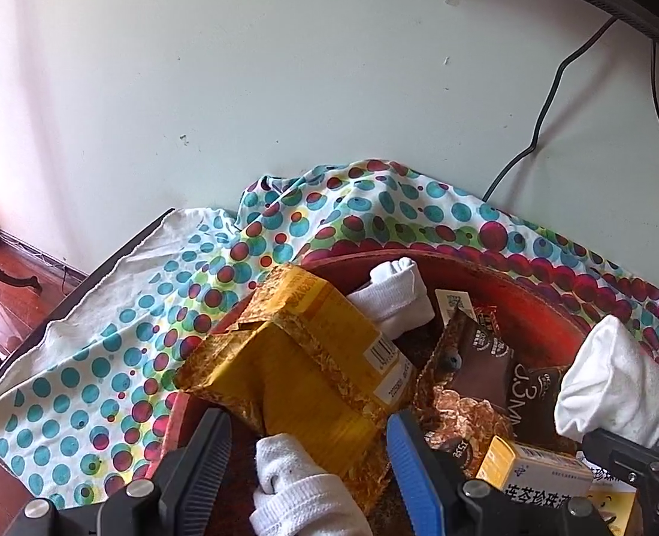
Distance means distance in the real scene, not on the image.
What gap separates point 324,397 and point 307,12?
1.415ft

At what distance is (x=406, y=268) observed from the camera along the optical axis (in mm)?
253

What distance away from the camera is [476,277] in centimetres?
29.3

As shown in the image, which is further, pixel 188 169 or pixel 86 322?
pixel 188 169

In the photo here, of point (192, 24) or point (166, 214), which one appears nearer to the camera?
point (192, 24)

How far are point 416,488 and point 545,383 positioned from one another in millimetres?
165

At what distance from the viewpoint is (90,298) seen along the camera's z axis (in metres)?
0.447

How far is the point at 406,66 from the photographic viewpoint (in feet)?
1.245

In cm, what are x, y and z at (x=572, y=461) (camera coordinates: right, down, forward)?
(11.8, 8.6, 12.8)

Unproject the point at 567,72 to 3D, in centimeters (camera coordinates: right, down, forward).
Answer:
(26.4, -22.7, 30.3)

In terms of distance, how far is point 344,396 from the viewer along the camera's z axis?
20.0 cm

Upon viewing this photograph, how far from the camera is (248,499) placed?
16.6cm

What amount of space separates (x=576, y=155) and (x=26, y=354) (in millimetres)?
729

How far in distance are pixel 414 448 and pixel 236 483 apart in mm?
132

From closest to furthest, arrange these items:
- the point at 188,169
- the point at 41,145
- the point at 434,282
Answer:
the point at 434,282, the point at 188,169, the point at 41,145

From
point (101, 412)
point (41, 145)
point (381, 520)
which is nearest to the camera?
point (381, 520)

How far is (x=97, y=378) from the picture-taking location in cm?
35.0

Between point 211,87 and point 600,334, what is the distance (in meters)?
0.545

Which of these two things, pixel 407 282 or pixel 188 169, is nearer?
pixel 407 282

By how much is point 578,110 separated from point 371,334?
361mm

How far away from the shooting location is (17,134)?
71.4 centimetres

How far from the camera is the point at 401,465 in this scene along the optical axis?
0.093 m

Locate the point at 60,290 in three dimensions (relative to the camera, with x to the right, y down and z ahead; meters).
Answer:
(-0.950, 0.047, 1.048)
